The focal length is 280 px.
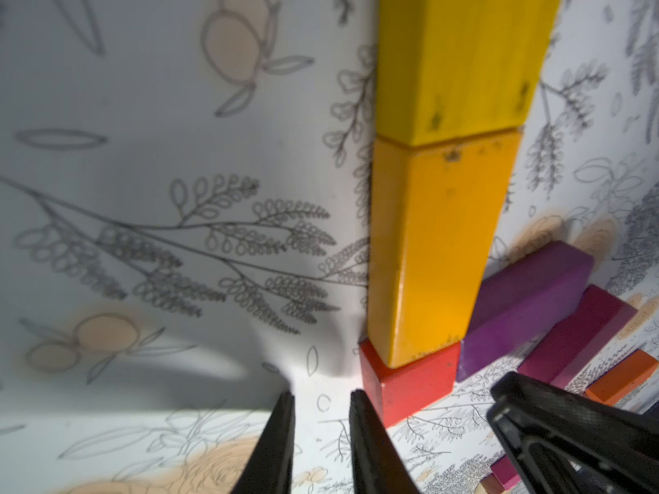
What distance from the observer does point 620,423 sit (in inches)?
4.49

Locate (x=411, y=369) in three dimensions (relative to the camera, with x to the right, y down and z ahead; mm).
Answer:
(25, 36, 88)

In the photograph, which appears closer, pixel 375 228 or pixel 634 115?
pixel 375 228

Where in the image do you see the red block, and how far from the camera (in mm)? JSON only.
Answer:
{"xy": [407, 380], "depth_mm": 89}

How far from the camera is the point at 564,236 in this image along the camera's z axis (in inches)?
4.54

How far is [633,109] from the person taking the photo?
94 millimetres

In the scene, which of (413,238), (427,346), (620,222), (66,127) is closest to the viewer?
(66,127)

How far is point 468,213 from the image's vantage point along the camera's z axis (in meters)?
0.064

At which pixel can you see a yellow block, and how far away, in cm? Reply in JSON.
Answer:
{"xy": [463, 64], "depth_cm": 4.7}

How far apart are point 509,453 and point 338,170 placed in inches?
5.46

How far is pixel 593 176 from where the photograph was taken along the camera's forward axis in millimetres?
103

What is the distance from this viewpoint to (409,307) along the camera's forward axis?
72 mm

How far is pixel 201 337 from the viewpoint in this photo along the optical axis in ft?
0.226

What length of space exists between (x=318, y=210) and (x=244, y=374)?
0.168 ft

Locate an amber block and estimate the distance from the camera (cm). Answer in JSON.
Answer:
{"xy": [433, 257], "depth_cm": 6.6}

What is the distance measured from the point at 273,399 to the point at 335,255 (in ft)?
0.175

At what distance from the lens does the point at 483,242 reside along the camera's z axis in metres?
0.071

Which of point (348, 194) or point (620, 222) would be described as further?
point (620, 222)

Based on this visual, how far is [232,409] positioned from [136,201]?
0.067m

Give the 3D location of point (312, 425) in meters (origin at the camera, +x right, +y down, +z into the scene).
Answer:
(-0.007, 0.066, 0.109)
